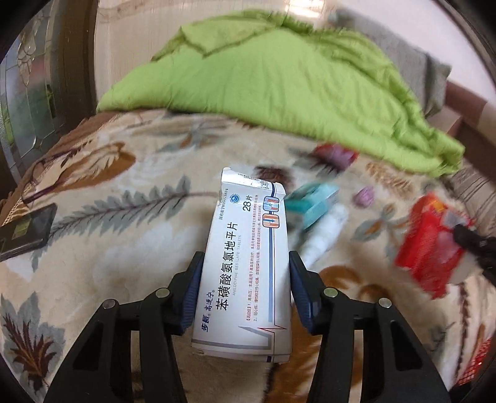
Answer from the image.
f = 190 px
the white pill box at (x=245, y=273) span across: 4.9 cm
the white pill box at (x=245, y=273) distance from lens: 10.0 cm
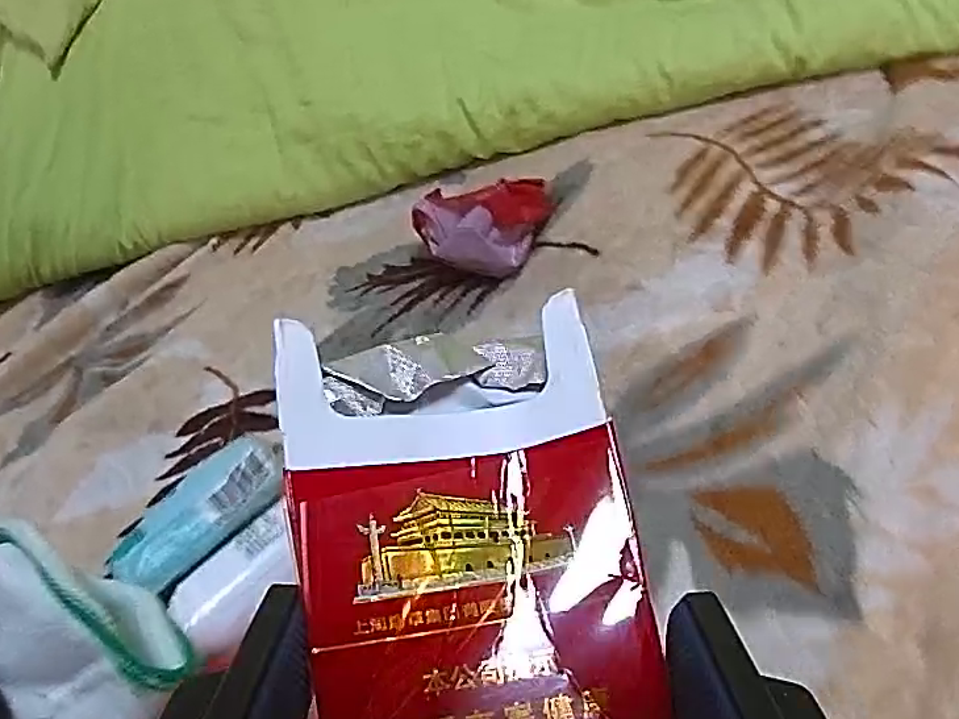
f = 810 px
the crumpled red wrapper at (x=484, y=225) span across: 6.0 cm
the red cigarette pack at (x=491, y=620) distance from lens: 11.1 cm
